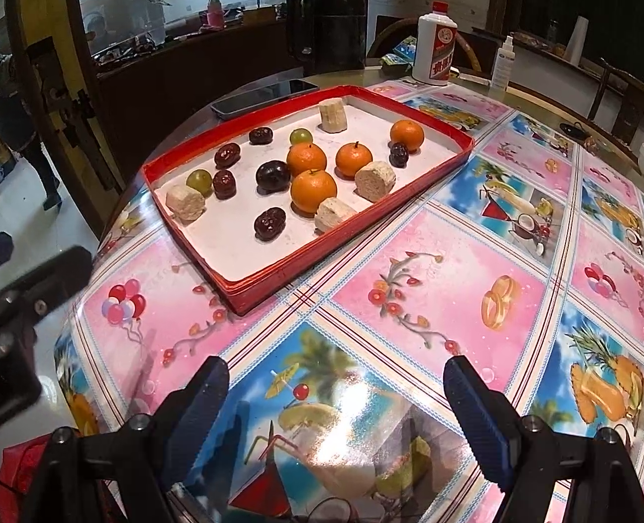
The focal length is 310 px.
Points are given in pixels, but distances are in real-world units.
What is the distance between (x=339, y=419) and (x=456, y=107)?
497 mm

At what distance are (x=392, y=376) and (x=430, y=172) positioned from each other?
17.1 cm

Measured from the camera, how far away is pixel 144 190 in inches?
11.24

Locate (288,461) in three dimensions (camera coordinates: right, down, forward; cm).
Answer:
(-1.8, 10.2, 13.2)

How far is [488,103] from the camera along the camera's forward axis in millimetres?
469

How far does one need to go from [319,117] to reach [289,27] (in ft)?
1.121

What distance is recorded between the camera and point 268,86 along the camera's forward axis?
0.455 meters

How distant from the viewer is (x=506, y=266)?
212 mm

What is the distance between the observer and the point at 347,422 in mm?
145

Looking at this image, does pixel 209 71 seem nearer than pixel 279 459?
No

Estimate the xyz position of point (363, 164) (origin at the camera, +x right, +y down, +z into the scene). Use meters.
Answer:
(0.036, -0.086, 0.261)

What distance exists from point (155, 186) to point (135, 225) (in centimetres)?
5.2

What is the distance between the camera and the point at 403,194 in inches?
9.06

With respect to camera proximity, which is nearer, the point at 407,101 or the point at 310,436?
the point at 310,436

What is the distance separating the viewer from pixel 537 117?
1.535 ft

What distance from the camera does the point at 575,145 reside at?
39.7 cm

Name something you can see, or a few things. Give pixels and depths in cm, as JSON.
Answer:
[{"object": "dark plum", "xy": [273, 175], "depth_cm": 25.0}, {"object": "white bottle", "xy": [433, 48], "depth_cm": 44.9}, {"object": "red tray", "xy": [289, 275], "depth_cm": 19.3}, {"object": "black appliance", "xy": [326, 26], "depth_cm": 52.3}, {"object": "spray bottle", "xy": [501, 68], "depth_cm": 55.2}, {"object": "phone", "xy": [264, 98], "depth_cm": 41.6}]
